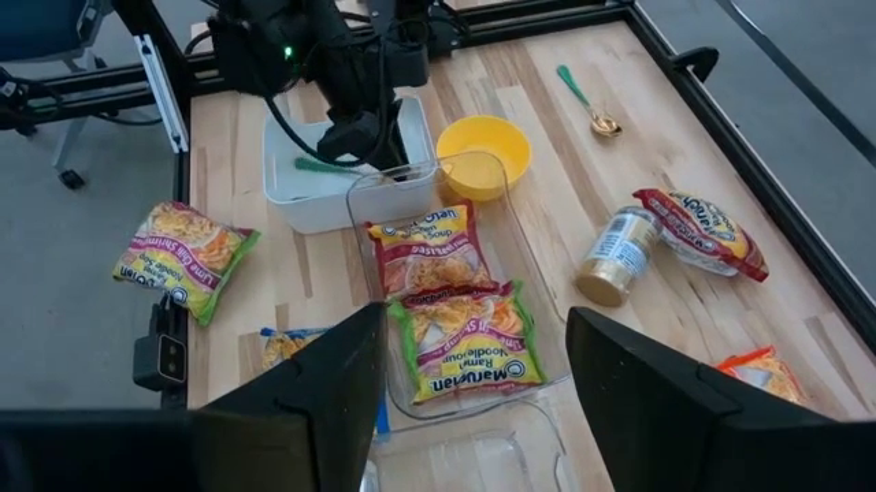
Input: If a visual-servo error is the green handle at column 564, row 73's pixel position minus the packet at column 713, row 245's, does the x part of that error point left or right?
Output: left
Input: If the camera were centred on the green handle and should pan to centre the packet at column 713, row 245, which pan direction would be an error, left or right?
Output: left
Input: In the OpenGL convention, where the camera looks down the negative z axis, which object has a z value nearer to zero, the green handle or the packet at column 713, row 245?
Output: the packet
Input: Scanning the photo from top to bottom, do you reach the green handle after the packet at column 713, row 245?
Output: no
